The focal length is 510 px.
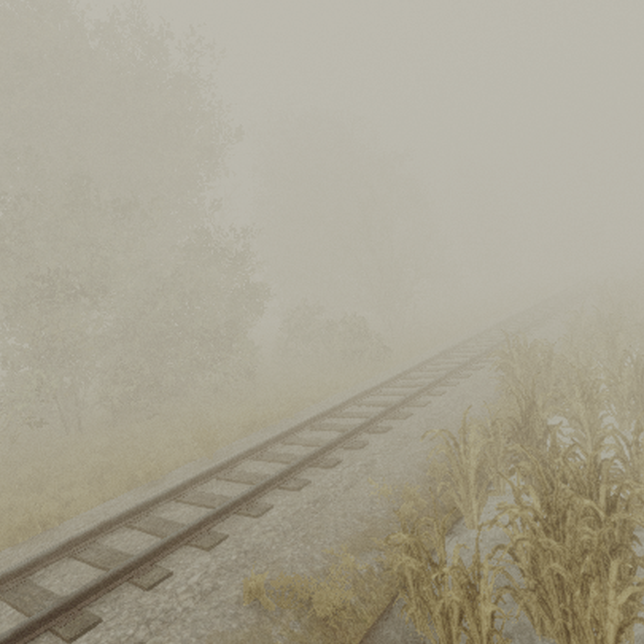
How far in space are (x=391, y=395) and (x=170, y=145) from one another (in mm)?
14960

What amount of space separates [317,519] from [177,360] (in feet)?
39.5

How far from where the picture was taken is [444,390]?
13.8 m

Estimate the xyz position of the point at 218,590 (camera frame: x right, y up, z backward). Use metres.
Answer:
(-1.28, -3.26, -6.15)

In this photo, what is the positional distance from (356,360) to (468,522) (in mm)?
15230

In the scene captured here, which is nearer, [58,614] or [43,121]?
[58,614]

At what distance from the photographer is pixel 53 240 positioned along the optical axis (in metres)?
16.1

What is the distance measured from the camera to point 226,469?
32.1ft

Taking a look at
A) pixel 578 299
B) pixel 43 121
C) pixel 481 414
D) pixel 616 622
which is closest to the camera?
pixel 616 622

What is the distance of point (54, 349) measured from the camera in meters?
15.8

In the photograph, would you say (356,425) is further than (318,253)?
No

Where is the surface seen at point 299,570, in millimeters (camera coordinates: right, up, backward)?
(-304, -3097, -6431)

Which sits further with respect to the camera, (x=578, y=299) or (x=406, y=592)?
(x=578, y=299)

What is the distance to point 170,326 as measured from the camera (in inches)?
733

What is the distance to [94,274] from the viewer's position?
54.2 feet

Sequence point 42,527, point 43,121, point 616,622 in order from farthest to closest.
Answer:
point 43,121, point 42,527, point 616,622

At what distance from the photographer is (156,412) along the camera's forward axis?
18156mm

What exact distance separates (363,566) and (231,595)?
172cm

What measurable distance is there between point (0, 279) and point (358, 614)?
48.2 feet

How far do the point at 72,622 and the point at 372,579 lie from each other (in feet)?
11.8
